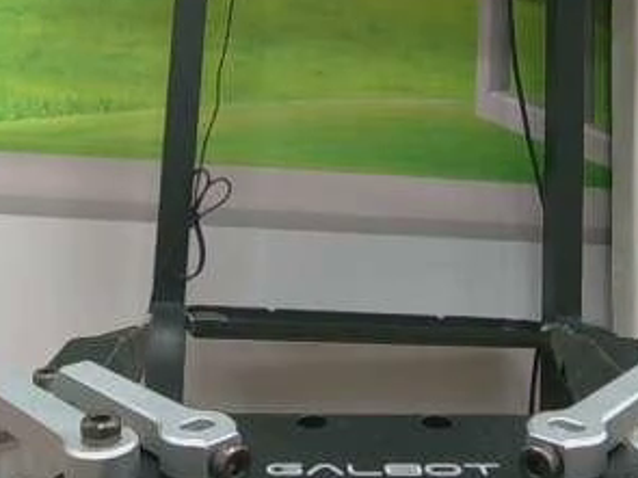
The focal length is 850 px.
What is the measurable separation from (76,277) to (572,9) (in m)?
0.758

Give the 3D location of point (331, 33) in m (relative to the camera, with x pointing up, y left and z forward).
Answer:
(0.295, -0.018, 1.188)

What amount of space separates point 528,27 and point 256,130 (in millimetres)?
435

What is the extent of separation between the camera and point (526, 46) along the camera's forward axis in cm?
123.1

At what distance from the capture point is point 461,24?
121.7cm

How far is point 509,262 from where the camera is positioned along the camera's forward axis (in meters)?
1.227

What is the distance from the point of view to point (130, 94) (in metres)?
1.144

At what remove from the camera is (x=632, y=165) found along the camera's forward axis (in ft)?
3.747

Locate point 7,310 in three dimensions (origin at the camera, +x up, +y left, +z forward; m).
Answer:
(-0.092, 0.408, 1.120)

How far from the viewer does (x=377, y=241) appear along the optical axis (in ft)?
3.925

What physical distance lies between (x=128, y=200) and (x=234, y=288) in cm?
18.7

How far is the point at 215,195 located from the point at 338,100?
219mm

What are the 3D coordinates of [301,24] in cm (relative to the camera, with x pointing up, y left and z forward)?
(30.6, 2.5, 118.1)

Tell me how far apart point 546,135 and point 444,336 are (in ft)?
1.252

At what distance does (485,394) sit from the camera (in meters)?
1.221

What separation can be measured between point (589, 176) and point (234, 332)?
2.076 ft

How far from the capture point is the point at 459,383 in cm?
121.6

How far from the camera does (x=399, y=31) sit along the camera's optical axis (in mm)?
1203
